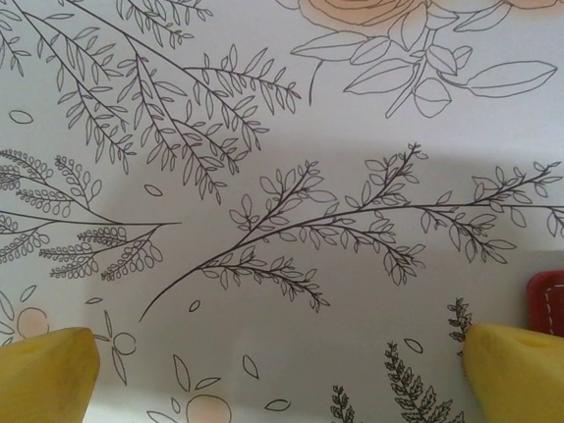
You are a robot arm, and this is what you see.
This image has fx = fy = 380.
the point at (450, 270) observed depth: 9.6 centimeters.
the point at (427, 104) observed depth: 9.6 centimeters.
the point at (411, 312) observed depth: 9.7 centimeters.
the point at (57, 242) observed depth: 11.0 centimeters.
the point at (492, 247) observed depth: 9.4 centimeters.
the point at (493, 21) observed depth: 9.3 centimeters.
